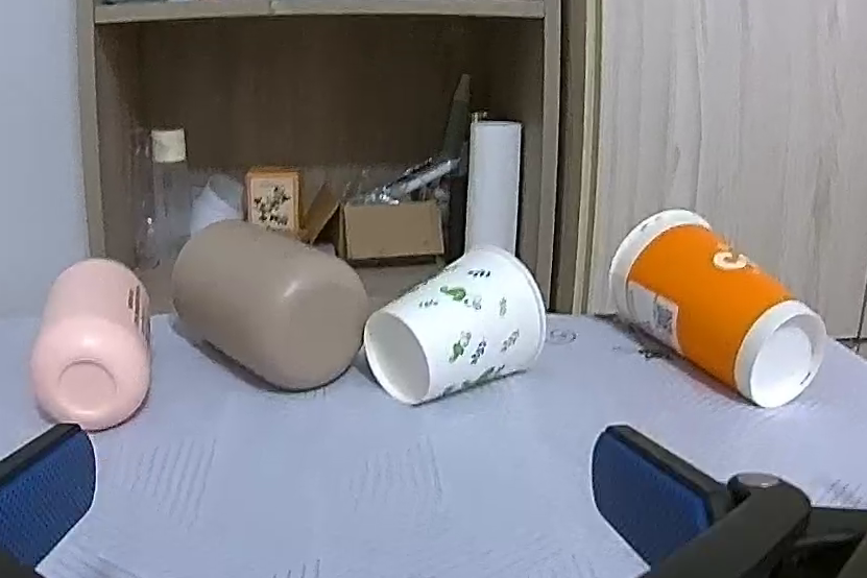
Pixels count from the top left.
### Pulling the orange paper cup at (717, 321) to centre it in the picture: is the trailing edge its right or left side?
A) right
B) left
A) right

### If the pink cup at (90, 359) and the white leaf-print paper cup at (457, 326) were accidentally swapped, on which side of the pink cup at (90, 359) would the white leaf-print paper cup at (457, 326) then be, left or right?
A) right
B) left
B) left

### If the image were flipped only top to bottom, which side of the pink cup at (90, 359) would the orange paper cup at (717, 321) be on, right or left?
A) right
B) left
A) right

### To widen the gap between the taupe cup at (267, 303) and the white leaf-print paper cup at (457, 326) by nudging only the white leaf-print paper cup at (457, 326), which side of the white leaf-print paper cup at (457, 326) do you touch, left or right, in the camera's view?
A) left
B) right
A) left

